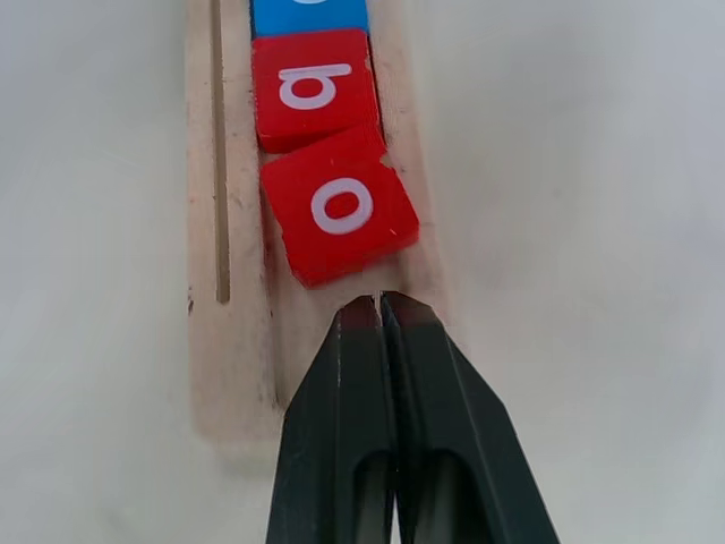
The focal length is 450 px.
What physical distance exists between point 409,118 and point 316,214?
39 mm

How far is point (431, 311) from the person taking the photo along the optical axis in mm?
85

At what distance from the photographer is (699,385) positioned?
0.374 feet

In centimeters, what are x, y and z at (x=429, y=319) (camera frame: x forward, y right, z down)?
(7.9, 1.3, 0.8)

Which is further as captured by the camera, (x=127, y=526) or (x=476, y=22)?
(x=476, y=22)

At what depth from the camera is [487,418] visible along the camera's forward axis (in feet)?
0.203

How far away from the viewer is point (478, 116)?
0.135 m

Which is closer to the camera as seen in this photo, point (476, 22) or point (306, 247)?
point (306, 247)

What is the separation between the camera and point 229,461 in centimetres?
10.9

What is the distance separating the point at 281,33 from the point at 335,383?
0.319ft

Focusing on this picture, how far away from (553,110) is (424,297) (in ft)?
0.250

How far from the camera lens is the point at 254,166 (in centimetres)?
11.1

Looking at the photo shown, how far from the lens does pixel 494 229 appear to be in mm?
125

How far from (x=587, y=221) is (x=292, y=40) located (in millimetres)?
95

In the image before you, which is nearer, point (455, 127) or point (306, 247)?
point (306, 247)

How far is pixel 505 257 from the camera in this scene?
0.404 feet

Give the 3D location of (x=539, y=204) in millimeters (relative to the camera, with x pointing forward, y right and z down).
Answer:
(127, 52, -19)

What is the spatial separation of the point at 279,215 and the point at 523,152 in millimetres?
76

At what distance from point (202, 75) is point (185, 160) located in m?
0.027

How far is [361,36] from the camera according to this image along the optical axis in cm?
11.7

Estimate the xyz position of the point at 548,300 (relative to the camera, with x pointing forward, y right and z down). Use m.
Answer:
(0.120, 0.052, 0.008)
